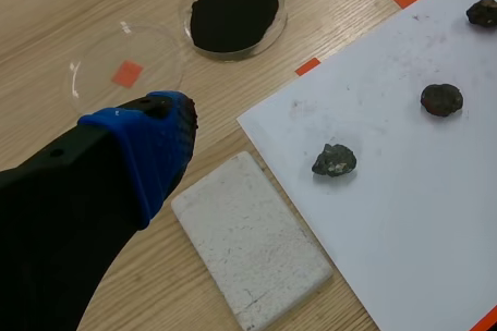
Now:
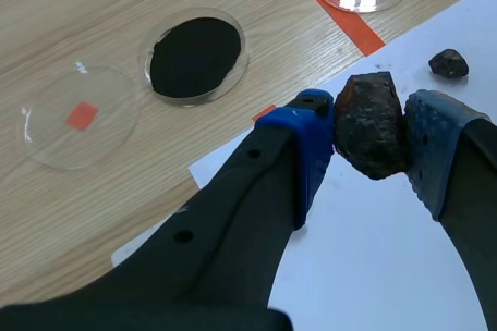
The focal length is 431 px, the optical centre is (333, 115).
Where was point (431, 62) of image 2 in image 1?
[468, 12]
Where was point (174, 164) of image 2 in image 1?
[223, 117]
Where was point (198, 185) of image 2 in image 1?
[248, 135]
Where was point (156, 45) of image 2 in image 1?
[194, 4]
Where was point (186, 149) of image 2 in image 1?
[233, 102]
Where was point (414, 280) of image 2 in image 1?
[464, 216]
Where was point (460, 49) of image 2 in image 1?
out of view
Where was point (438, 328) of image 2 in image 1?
[489, 259]
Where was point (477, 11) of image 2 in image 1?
out of view
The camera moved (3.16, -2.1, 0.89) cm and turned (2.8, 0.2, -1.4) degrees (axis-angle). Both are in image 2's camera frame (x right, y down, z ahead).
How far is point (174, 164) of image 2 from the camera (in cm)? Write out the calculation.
Match in image 1: (223, 117)
Lens distortion: small
With the camera's turn undone = (223, 117) rotated by (-2.8, -0.2, 1.4) degrees = (221, 135)
Parallax in x = 221 − 174 = 47 px
Pixels from centre = 221 − 333 = -112 px
Depth = (focal length × move right − pixels from centre × move ahead) / parallax = (431 × 3.16 − (-112) × 0.89) / 47 = (1361.96 − (-99.68)) / 47 = 1461.64 / 47 = 31.1 cm
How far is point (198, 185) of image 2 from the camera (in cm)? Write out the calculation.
Match in image 1: (248, 135)
Lens distortion: small
With the camera's turn undone = (248, 135) rotated by (-2.8, -0.2, 1.4) degrees = (245, 154)
Parallax in x = 245 − 198 = 47 px
Pixels from centre = 245 − 333 = -88 px
Depth = (focal length × move right − pixels from centre × move ahead) / parallax = (431 × 3.16 − (-88) × 0.89) / 47 = (1361.96 − (-78.32)) / 47 = 1440.28 / 47 = 30.6 cm
